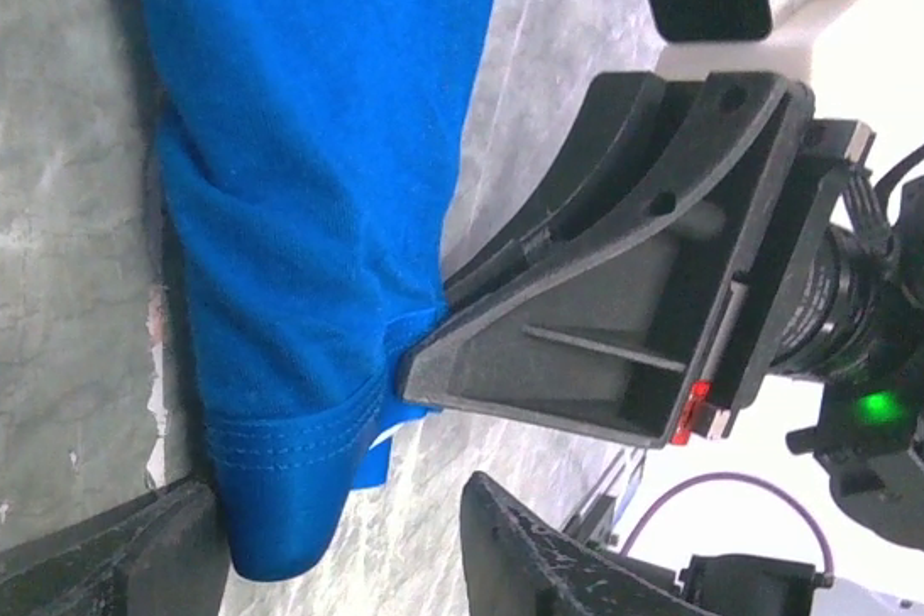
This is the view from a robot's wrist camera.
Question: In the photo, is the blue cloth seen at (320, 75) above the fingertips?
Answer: yes

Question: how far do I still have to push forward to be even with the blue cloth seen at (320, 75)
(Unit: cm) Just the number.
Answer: 3.1

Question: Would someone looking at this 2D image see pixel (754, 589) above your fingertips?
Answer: no

